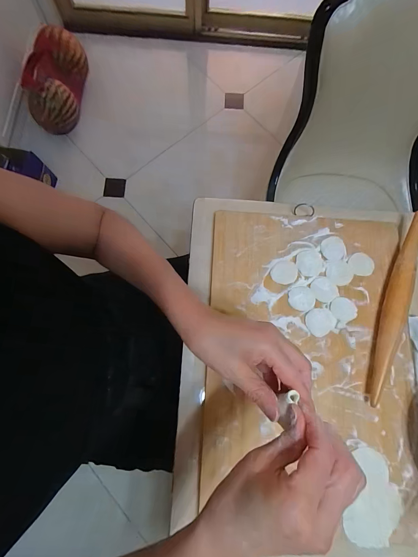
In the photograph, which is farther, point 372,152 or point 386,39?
point 372,152

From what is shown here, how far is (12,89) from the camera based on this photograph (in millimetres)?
1312

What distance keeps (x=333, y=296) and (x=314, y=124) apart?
620mm

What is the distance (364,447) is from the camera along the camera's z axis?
38.1 cm

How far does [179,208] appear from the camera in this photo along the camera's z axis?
1368 mm

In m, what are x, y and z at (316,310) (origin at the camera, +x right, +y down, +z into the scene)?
(0.167, 0.050, 0.424)

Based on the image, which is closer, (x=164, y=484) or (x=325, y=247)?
(x=325, y=247)

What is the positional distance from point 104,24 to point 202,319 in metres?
1.733

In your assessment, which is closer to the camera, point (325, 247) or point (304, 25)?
point (325, 247)

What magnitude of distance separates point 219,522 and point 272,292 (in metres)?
0.295

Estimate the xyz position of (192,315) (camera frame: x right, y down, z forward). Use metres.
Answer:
(-0.016, 0.036, 0.267)

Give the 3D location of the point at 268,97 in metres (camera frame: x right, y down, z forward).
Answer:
(0.265, -0.810, 1.216)

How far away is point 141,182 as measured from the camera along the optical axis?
1322 mm

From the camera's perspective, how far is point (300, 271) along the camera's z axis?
0.439 m

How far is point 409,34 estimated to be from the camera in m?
0.553

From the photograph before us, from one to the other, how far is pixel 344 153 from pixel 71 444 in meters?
0.995

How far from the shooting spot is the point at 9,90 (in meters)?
1.324

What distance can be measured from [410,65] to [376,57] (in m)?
0.074

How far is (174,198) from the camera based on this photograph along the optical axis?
4.453 ft

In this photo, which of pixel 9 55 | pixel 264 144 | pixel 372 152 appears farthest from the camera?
pixel 264 144

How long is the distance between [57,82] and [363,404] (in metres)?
1.526

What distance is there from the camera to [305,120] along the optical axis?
62.9 centimetres

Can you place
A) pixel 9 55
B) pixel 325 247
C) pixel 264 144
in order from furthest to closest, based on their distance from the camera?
pixel 264 144 → pixel 9 55 → pixel 325 247
